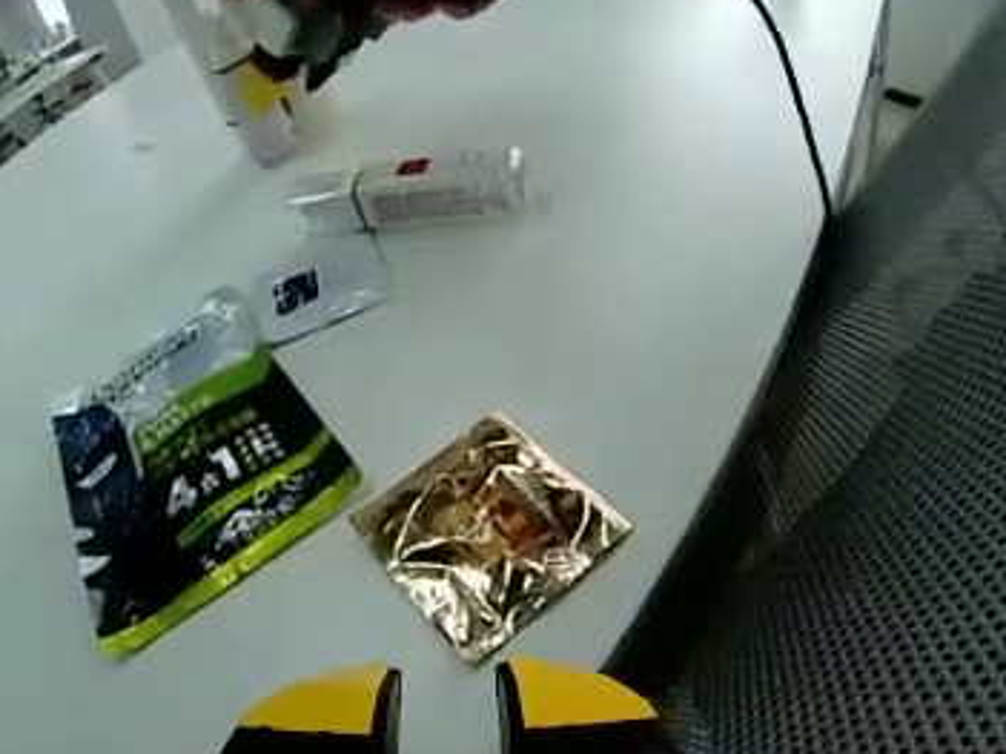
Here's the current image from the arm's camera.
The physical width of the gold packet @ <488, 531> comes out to 0.060 metres.
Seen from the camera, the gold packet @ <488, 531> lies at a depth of 0.177 metres.
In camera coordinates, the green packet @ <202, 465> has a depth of 0.219 metres.
